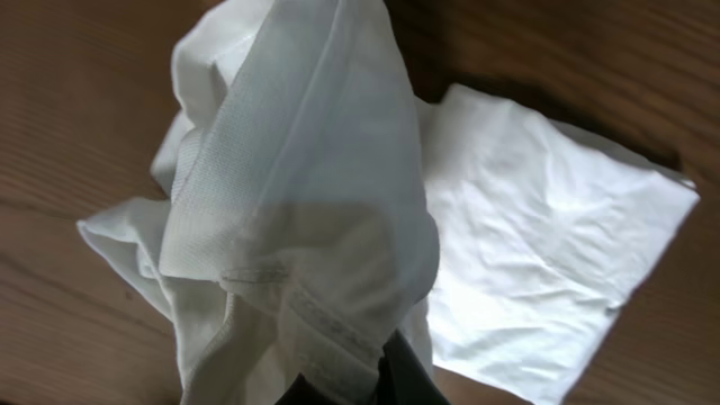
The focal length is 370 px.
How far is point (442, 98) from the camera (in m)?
0.245
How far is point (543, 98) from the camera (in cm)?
24.4
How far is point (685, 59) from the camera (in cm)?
23.5
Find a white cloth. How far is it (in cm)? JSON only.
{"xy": [558, 212], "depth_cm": 23.9}
